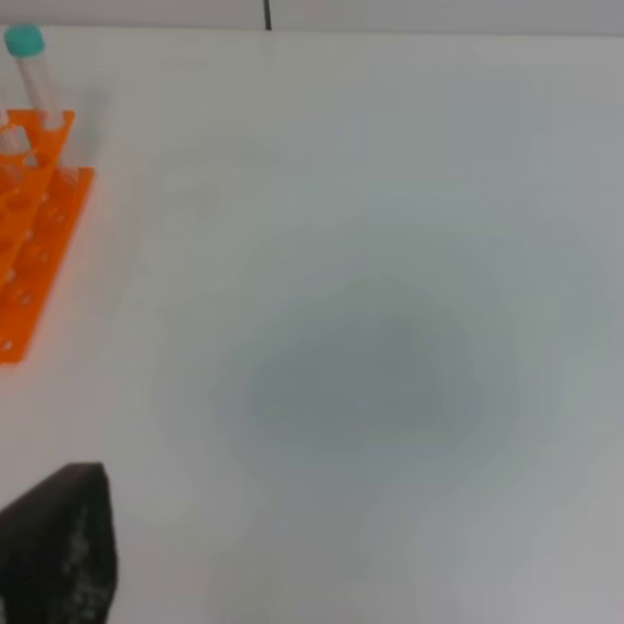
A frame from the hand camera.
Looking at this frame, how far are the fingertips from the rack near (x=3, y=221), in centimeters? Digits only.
38.7

